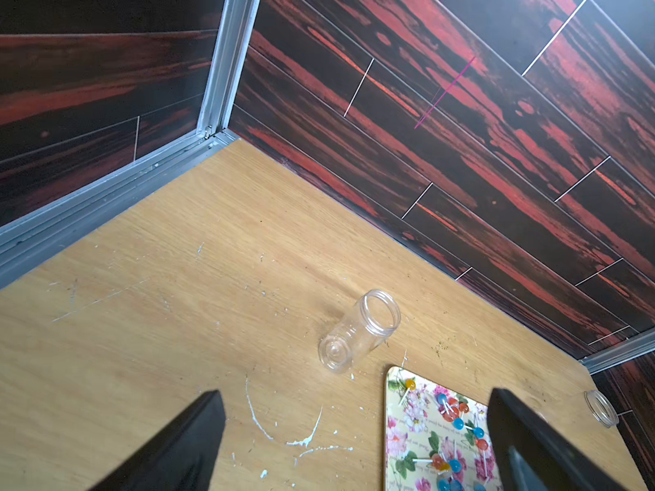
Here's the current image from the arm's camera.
viewer distance to the spot at pixel (247, 451): 27.5 centimetres
the spot at pixel (546, 376) depth: 59.2 centimetres
front-most of the spot at pixel (584, 55), the spot at pixel (428, 272): the spot at pixel (584, 55)
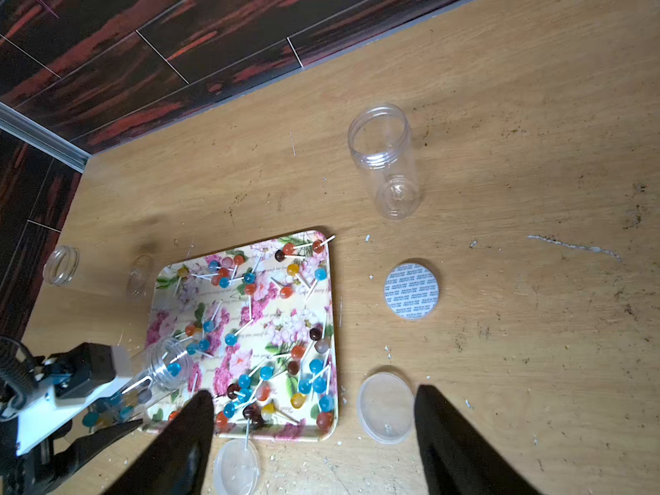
viewer distance to the spot at pixel (86, 202): 61.7 centimetres
the spot at pixel (148, 83) depth: 52.5 centimetres
front-most of the spot at pixel (44, 223), the spot at pixel (123, 240): the spot at pixel (123, 240)
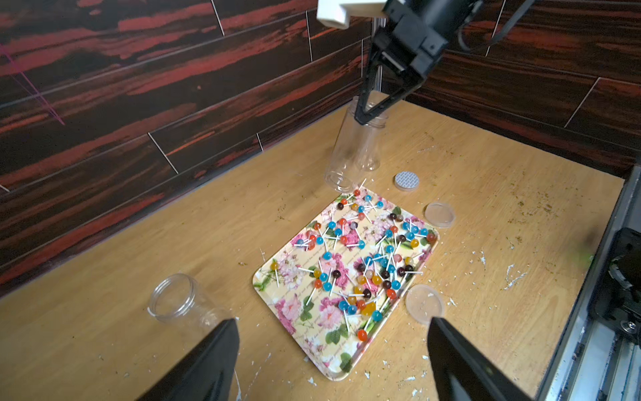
viewer distance to the spot at pixel (323, 220): 46.9 centimetres
the spot at pixel (510, 128) depth: 62.3 centimetres
front-most of the spot at pixel (296, 135), the spot at pixel (283, 309): the spot at pixel (283, 309)
